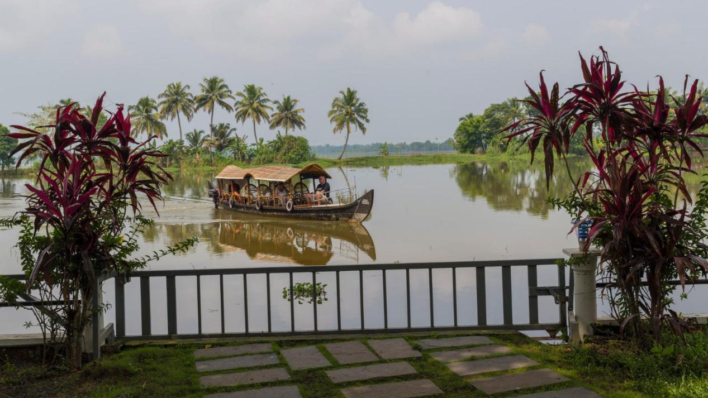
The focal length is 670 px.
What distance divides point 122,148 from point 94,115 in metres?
0.38

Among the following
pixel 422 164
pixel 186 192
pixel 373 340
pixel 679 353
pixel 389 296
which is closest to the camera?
pixel 679 353

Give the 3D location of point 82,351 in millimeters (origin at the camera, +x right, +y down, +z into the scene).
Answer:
(-1963, 1105, 4853)

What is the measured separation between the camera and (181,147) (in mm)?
60593

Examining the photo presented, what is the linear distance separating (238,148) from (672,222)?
5535 cm

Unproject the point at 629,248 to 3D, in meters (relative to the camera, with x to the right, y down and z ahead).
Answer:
(1.83, 0.33, 4.47)

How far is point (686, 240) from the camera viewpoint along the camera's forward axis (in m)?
4.51

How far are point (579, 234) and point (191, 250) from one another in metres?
12.8

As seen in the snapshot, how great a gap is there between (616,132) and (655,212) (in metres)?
0.59

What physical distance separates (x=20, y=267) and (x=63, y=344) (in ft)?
33.0

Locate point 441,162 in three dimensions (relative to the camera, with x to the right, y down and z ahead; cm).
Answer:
(823, -343, 6335)

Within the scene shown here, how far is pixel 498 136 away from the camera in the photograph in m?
65.8

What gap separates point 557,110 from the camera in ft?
15.3

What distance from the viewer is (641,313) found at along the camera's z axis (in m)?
4.60

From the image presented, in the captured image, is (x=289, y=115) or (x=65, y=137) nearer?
(x=65, y=137)

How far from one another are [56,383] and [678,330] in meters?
4.05

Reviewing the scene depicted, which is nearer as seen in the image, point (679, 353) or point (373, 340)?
point (679, 353)

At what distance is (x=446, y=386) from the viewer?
13.5 feet

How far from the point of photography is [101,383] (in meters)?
4.33

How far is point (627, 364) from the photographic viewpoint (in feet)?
14.0

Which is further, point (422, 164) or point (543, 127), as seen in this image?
point (422, 164)

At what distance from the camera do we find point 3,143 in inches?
2204

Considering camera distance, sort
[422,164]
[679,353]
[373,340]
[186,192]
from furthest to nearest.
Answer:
[422,164], [186,192], [373,340], [679,353]
